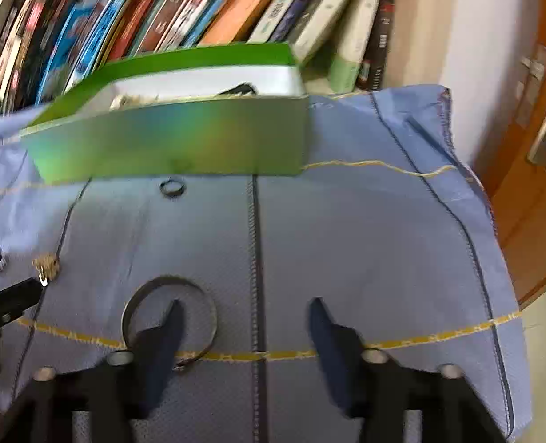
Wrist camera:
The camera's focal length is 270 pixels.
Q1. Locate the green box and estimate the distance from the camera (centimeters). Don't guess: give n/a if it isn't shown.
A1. [181, 142], 20.4 cm

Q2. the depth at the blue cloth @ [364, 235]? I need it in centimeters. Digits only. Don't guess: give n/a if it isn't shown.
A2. 19.2

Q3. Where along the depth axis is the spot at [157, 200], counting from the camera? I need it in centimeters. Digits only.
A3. 21.2

